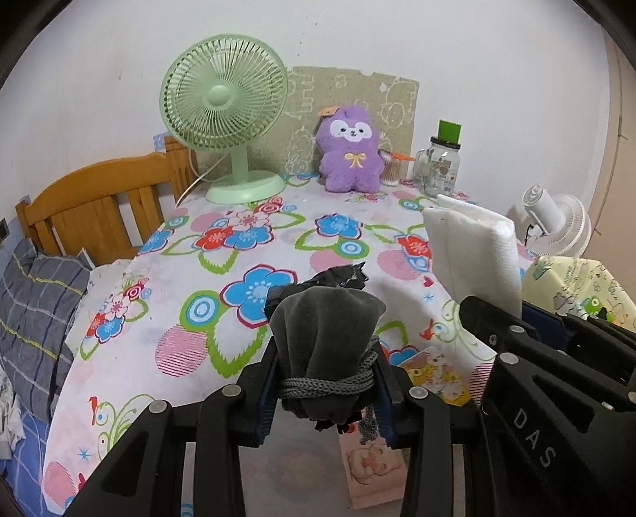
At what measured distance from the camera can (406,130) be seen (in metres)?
0.569

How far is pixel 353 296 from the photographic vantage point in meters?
0.088

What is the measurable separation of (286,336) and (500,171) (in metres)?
0.868

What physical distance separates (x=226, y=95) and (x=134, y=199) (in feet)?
1.541

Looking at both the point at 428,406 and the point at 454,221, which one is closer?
the point at 428,406

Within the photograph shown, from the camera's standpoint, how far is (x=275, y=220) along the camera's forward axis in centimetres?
40.1

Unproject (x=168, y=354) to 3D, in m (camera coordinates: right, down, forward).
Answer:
(-0.138, 0.085, 0.189)

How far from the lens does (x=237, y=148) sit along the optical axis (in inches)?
15.71

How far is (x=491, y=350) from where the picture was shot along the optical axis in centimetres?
19.7

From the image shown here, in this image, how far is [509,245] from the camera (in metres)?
0.082

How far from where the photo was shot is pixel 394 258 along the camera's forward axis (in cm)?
32.1

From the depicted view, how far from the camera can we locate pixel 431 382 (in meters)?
0.154

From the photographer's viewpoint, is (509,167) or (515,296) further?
(509,167)

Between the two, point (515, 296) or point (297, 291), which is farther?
point (297, 291)

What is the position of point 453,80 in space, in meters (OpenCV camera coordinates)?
(0.355, -0.488, 0.476)

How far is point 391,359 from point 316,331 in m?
0.141

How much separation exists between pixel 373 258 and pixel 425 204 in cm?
25.9

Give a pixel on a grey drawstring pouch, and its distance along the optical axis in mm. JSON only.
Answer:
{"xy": [326, 341], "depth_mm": 82}
